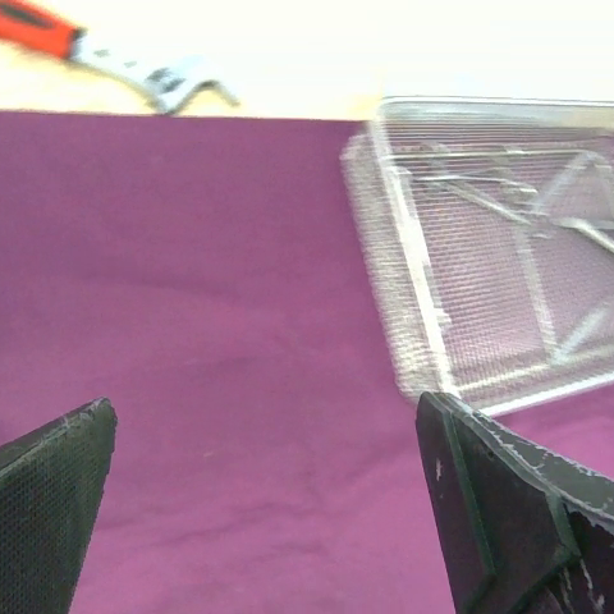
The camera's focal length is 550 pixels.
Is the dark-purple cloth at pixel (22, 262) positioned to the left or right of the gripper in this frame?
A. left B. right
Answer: A
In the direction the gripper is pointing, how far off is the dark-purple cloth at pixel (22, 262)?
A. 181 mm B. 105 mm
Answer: A
